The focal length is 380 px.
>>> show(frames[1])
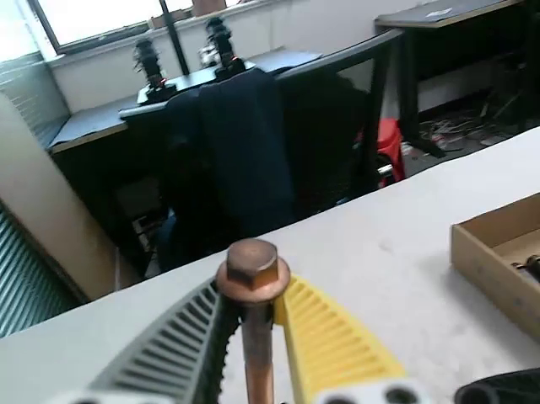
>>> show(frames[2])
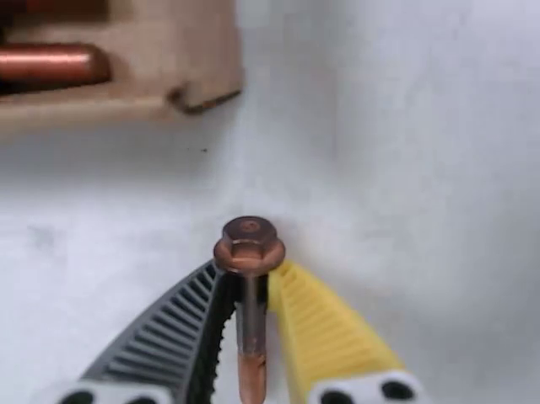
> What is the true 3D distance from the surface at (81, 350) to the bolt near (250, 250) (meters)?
About 0.1 m.
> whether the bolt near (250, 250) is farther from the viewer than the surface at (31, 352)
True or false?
False
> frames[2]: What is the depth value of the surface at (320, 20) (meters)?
It's 0.1 m away.
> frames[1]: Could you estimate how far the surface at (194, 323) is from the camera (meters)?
Close to 0.1 m.
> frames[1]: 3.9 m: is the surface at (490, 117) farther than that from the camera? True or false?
False
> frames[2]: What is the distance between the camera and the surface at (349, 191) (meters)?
Roughly 0.1 m from the viewpoint.
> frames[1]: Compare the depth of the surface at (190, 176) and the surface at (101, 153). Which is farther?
It would be the surface at (101, 153).
